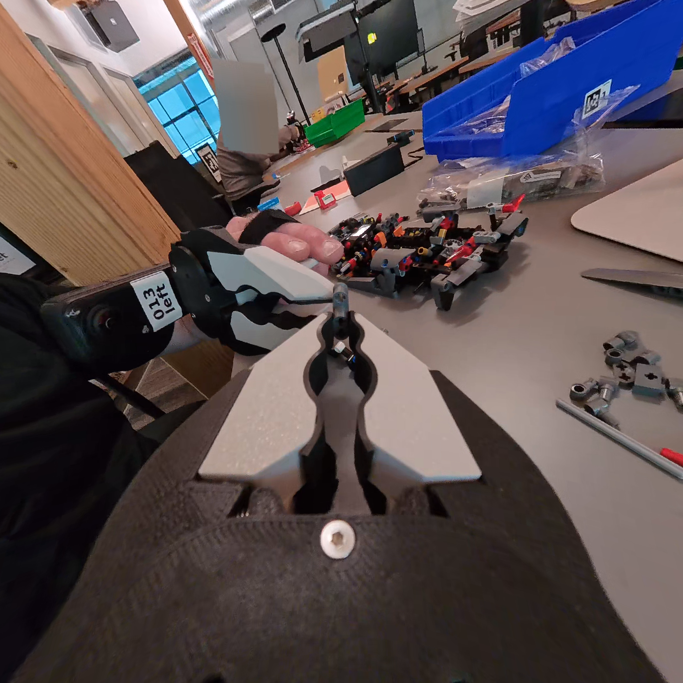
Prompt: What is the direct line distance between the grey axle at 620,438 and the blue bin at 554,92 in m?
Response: about 0.453 metres

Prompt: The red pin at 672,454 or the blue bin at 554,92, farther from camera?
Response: the blue bin

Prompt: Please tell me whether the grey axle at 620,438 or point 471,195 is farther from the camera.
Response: point 471,195

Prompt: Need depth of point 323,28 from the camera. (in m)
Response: about 1.343 metres

